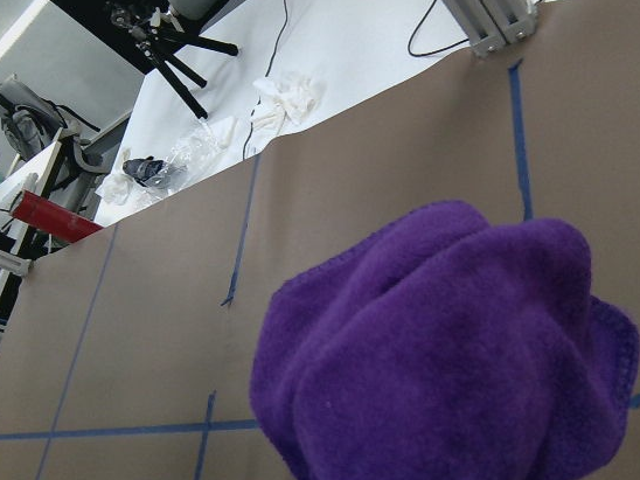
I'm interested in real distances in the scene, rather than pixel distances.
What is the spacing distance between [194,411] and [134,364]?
0.554 ft

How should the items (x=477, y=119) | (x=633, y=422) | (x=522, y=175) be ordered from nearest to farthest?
1. (x=633, y=422)
2. (x=522, y=175)
3. (x=477, y=119)

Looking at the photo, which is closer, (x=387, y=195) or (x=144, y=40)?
(x=387, y=195)

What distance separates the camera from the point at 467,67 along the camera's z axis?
1.894 feet

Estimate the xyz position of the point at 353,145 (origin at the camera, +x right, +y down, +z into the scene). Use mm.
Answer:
(40, -114, 650)

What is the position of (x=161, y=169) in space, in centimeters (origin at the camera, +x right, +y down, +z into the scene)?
(-34.8, -15.4, 120.3)

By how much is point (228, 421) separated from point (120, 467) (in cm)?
19.6

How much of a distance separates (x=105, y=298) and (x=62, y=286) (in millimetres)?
184

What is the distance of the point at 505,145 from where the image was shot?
0.504 meters

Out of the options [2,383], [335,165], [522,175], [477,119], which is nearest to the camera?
[522,175]

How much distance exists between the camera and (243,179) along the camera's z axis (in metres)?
0.777

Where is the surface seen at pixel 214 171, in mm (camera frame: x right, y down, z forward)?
(-207, -135, 1070)

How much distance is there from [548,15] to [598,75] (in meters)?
0.104

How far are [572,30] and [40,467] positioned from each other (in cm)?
89.9

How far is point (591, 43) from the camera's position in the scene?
0.489 metres

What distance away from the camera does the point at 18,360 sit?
1.018 metres

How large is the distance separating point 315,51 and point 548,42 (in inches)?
22.72

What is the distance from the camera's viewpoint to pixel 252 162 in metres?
0.779

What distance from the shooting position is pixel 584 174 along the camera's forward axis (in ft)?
1.442

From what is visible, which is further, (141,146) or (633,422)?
(141,146)

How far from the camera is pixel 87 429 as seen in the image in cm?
76.9

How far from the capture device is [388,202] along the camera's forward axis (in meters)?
0.574

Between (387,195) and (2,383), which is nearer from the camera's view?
(387,195)
